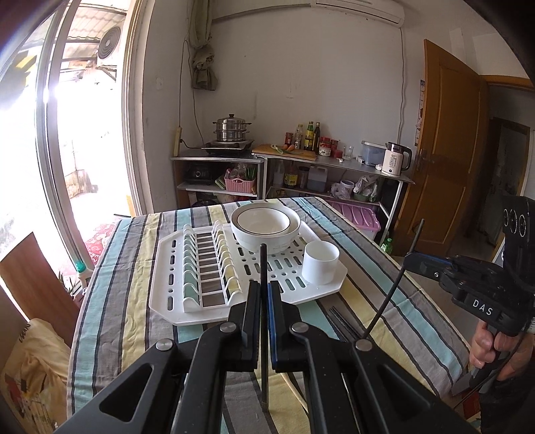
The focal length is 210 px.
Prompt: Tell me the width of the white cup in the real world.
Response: about 2.7 inches

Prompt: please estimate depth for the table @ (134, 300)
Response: about 12.8 inches

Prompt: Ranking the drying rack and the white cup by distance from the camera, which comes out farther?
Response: the white cup

